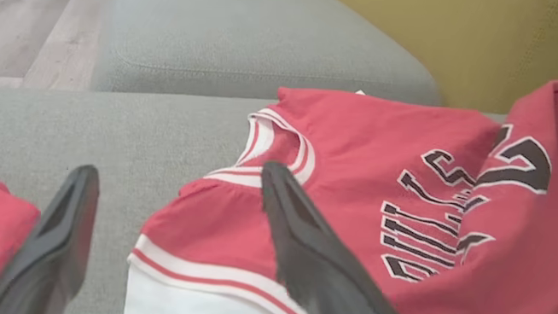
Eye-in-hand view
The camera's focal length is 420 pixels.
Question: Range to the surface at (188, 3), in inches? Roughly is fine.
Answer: 29 in

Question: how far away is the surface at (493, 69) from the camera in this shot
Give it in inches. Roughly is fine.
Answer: 28 in

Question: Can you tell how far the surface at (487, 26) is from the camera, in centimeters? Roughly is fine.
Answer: 72 cm

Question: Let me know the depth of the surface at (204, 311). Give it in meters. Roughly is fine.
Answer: 0.21 m

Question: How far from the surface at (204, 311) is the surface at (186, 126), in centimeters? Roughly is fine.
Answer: 20 cm

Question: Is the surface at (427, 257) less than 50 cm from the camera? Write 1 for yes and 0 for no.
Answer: 1

